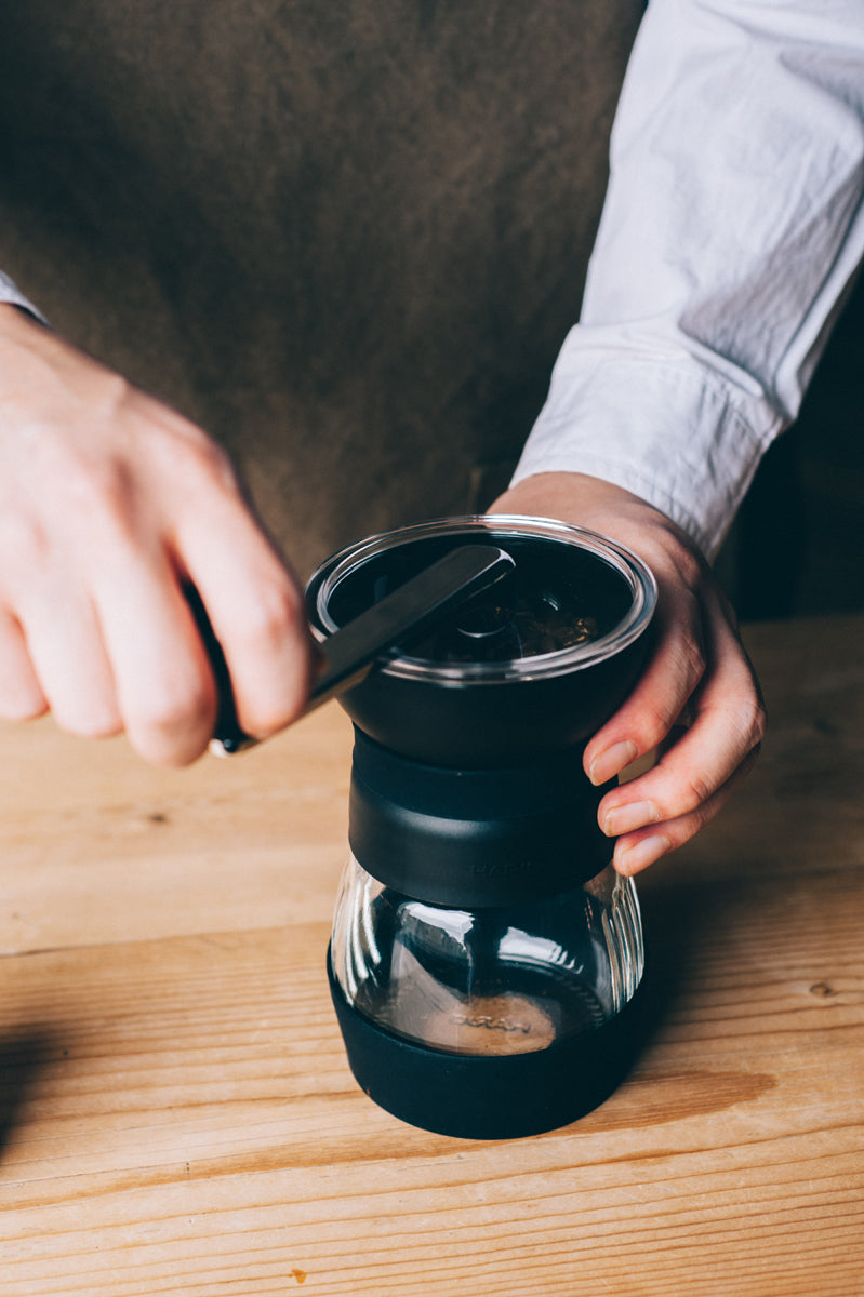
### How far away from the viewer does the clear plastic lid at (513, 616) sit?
0.394m

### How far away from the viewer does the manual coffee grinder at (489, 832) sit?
0.383m

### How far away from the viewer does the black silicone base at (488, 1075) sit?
0.406m

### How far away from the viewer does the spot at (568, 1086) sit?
0.414m

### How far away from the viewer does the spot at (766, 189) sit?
0.532m

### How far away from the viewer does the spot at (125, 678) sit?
0.313m

